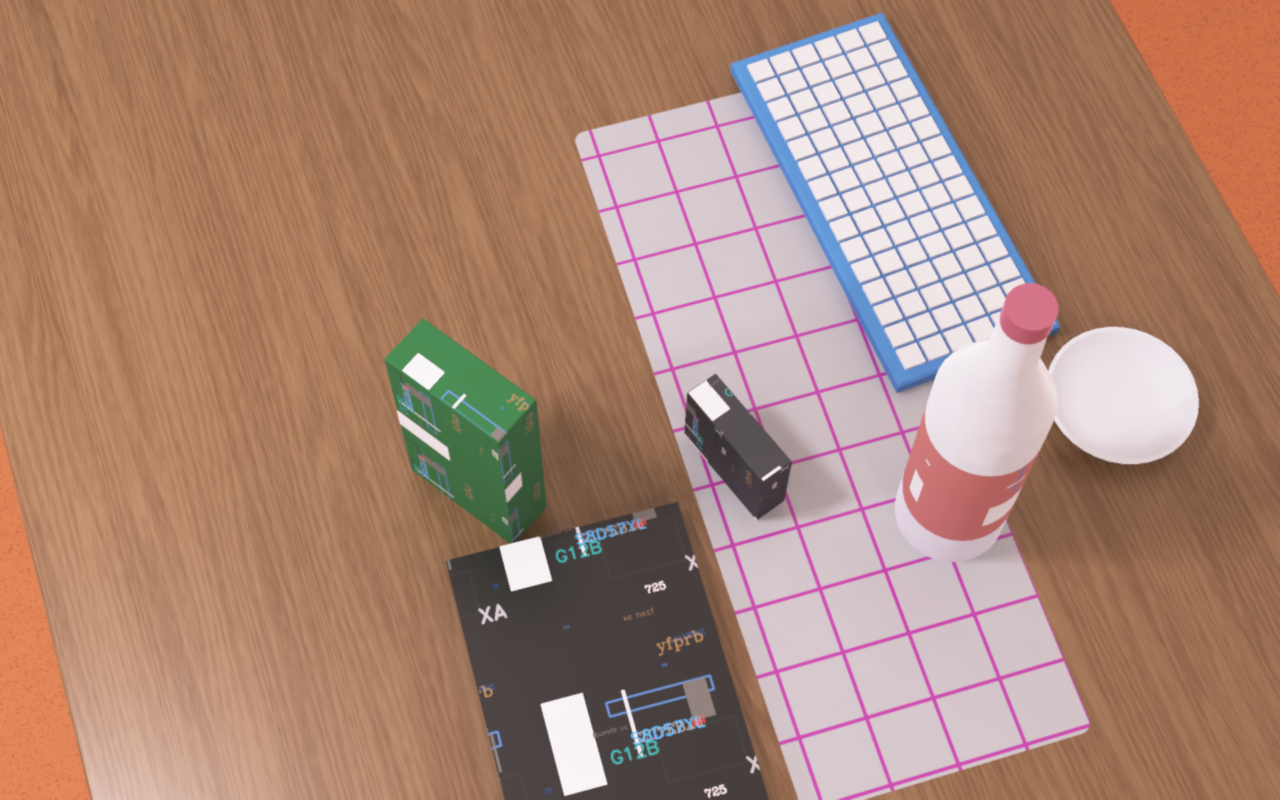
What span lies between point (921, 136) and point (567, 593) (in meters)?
0.451

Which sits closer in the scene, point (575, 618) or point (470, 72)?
point (575, 618)

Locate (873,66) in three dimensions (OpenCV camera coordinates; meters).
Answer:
(0.181, -0.258, 1.490)

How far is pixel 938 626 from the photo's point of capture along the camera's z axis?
4.296 ft

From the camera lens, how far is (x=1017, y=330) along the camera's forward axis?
1073 mm

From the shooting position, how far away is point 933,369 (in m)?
1.378

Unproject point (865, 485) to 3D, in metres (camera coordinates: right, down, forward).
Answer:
(0.158, 0.060, 1.354)

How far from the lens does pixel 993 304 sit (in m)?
1.398

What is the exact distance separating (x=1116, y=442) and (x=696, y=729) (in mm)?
368

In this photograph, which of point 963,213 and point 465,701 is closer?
point 465,701

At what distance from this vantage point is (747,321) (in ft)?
4.624

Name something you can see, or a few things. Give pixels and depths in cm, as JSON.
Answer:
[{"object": "bottle", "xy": [980, 433], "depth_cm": 115.5}, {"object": "keyboard", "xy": [885, 193], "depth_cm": 143.8}]

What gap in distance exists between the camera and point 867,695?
50.72 inches

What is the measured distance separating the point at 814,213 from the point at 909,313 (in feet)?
0.353

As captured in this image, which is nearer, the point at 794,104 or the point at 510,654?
the point at 510,654

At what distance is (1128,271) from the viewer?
1430 millimetres

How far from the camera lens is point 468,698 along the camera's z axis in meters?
1.286

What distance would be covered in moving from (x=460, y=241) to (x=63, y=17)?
38.0 centimetres
